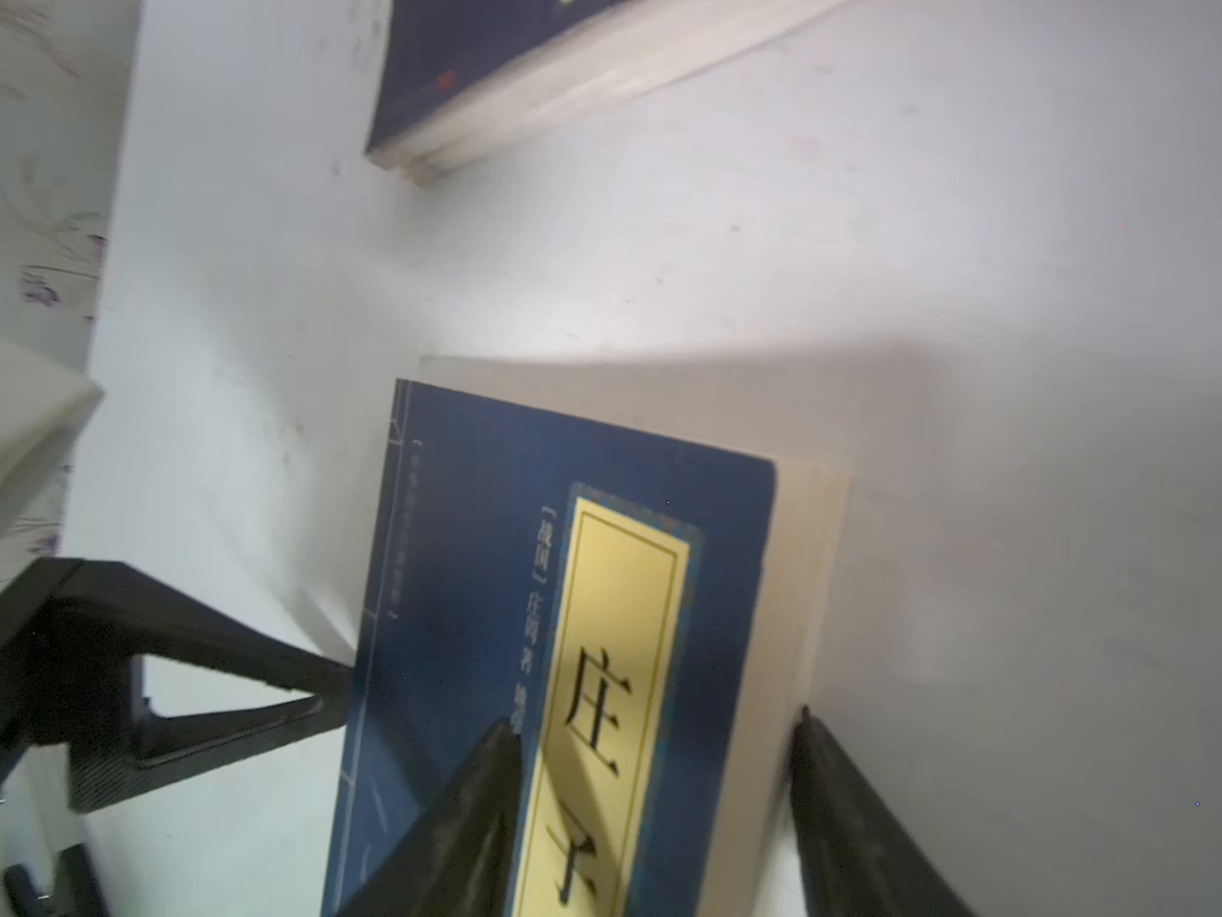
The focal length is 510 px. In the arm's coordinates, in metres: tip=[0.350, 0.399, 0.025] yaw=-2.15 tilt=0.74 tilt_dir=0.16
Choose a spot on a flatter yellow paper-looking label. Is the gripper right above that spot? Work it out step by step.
Flatter yellow paper-looking label: pixel (625, 558)
Spot straight below the gripper: (640, 749)
Gap right in the image ≈ 0.003 m
Gap up in the image ≈ 0.034 m
Image right, in the arm's axes = (cos(yaw), sin(yaw)) = (cos(-2.15), sin(-2.15)) = (-0.547, -0.837)
Image up, in the arm's axes = (-sin(yaw), cos(yaw)) = (0.837, -0.547)
Move = gap right × image right + gap up × image up = 0.003 × (-0.547, -0.837) + 0.034 × (0.837, -0.547) = (0.027, -0.021) m
Target = tip + move = (0.350, 0.399) + (0.027, -0.021) = (0.377, 0.378) m
Distance to move = √(0.027² + (-0.021)²) = 0.034 m
Lined up (within 0.02 m)? 0.034 ≥ 0.02, so no
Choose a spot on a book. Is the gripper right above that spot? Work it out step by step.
Book: pixel (493, 71)
Spot straight below the gripper: (640, 749)
Gap right in the image ≈ -0.043 m
Gap up in the image ≈ 0.141 m
Image right, in the arm's axes = (cos(yaw), sin(yaw)) = (cos(-2.15), sin(-2.15)) = (-0.547, -0.837)
Image up, in the arm's axes = (-sin(yaw), cos(yaw)) = (0.837, -0.547)
Move = gap right × image right + gap up × image up = -0.043 × (-0.547, -0.837) + 0.141 × (0.837, -0.547) = (0.142, -0.041) m
Target = tip + move = (0.350, 0.399) + (0.142, -0.041) = (0.492, 0.358) m
Distance to move = √(0.142² + (-0.041)²) = 0.148 m
Lined up (within 0.02 m)? 0.148 ≥ 0.02, so no
